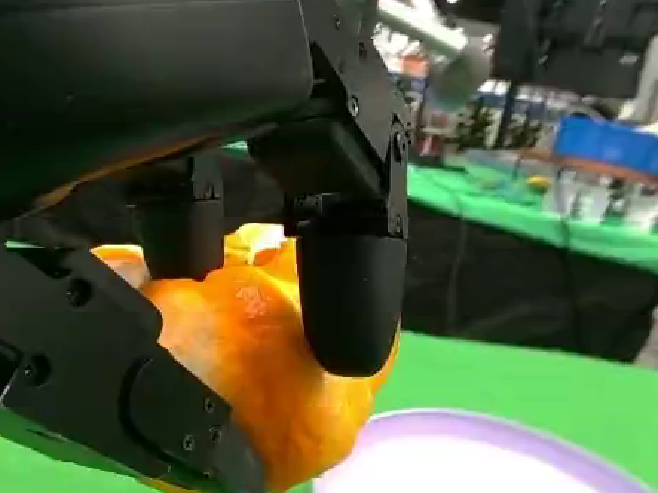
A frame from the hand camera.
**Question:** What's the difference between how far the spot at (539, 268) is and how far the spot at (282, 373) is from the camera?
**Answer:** 85.7 centimeters

